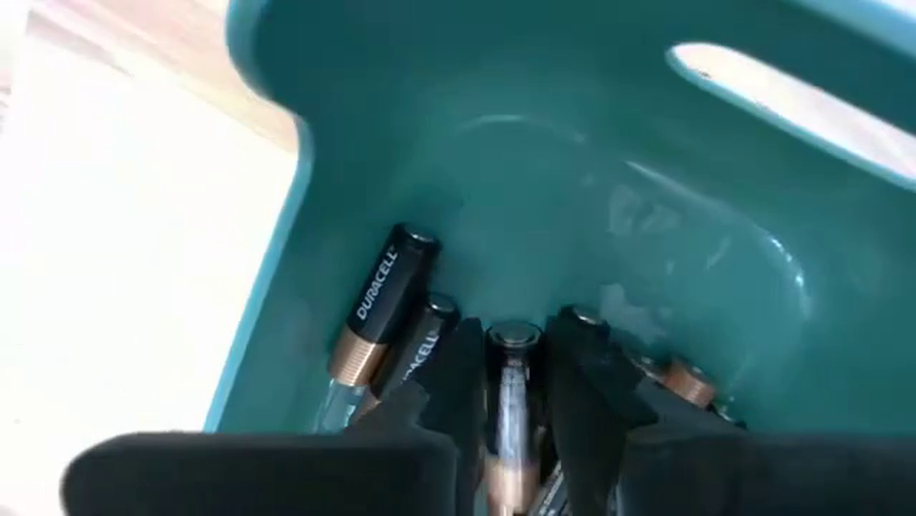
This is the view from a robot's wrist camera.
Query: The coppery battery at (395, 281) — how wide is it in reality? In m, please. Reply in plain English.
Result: The coppery battery at (395, 281) is roughly 0.014m across.
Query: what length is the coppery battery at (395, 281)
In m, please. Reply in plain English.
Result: The overall length of the coppery battery at (395, 281) works out to 0.050m.
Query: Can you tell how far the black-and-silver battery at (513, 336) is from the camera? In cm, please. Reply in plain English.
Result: The camera sees the black-and-silver battery at (513, 336) at a depth of 9.8cm.
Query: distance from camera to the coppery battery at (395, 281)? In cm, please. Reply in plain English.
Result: The camera is separated from the coppery battery at (395, 281) by 12.4cm.
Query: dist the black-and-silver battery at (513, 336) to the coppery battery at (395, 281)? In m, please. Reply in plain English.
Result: From the black-and-silver battery at (513, 336) to the coppery battery at (395, 281) it is 0.040m.
